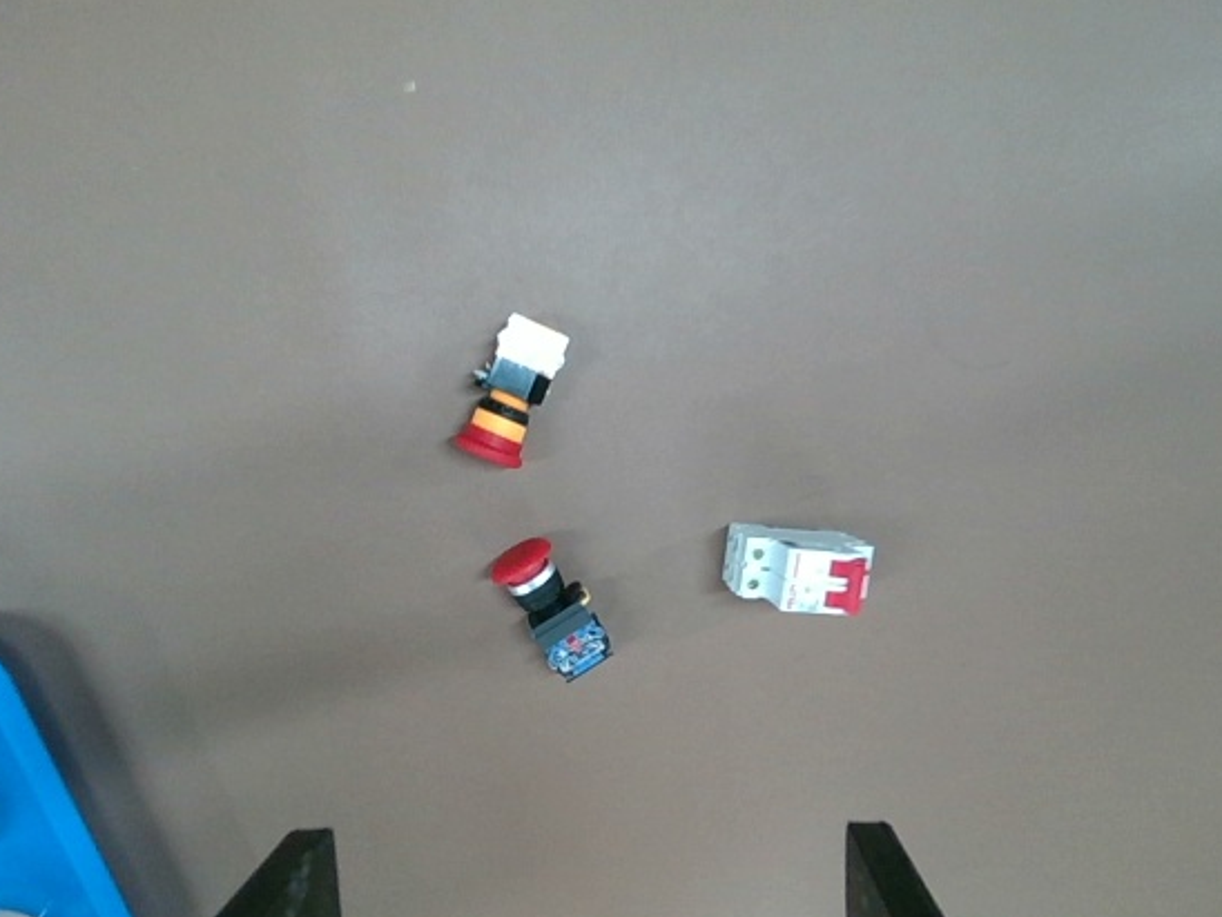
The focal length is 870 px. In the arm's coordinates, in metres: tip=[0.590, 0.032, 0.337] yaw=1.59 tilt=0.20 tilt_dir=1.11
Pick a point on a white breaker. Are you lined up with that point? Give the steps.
White breaker: at (810, 572)
Spot straight below the gripper: (517, 510)
Gap right in the image ~ 0.153 m
Gap up in the image ~ -0.031 m
Image right, in the arm's axes = (cos(yaw), sin(yaw)) = (cos(1.59), sin(1.59)) = (-0.019, 1.000)
Image up, in the arm's axes = (-sin(yaw), cos(yaw)) = (-1.000, -0.019)
Move = gap right * image right + gap up * image up = 0.153 * (-0.019, 1.000) + (-0.031) * (-1.000, -0.019) = (0.028, 0.154) m
New position = tip + move = (0.590, 0.032) + (0.028, 0.154) = (0.618, 0.186) m
Distance to move = sqrt(0.028**2 + 0.154**2) = 0.157 m
Lined up (within 0.02 m)? 0.157 >= 0.02, so no
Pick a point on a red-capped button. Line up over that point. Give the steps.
Red-capped button: at (522, 561)
Spot straight below the gripper: (517, 510)
Gap right in the image ~ 0.002 m
Gap up in the image ~ -0.024 m
Image right, in the arm's axes = (cos(yaw), sin(yaw)) = (cos(1.59), sin(1.59)) = (-0.019, 1.000)
Image up, in the arm's axes = (-sin(yaw), cos(yaw)) = (-1.000, -0.019)
Move = gap right * image right + gap up * image up = 0.002 * (-0.019, 1.000) + (-0.024) * (-1.000, -0.019) = (0.024, 0.002) m
New position = tip + move = (0.590, 0.032) + (0.024, 0.002) = (0.614, 0.034) m
Distance to move = sqrt(0.024**2 + 0.002**2) = 0.024 m
Lined up already (within 0.02 m)? 0.024 >= 0.02, so no
